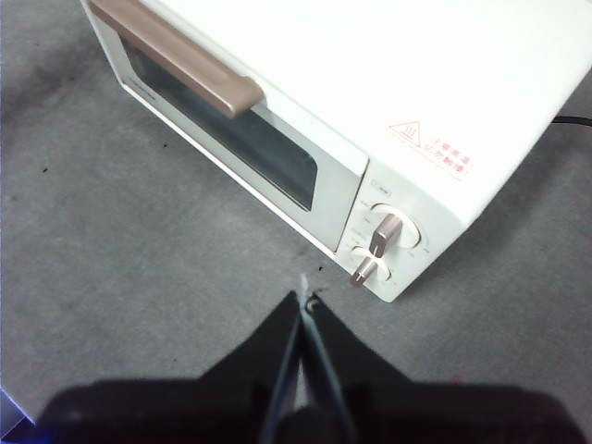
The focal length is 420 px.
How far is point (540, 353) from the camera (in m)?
0.39
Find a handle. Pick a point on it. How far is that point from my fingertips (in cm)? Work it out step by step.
Where the fingertips would meet: pixel (302, 301), depth ≈ 13.4 cm
Handle: pixel (228, 92), depth ≈ 25.2 cm
Forward = object depth − fingertip depth = 25.2 − 13.4 = 11.8 cm
Right of the fingertips ≈ -4.5 cm
Down from the fingertips ≈ -10.4 cm
Distance = √(forward² + right² + down²) = √(11.8² + (-4.5)² + (-10.4)²) = 16.4 cm
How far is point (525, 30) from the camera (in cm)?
27.3
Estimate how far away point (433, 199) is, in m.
0.22
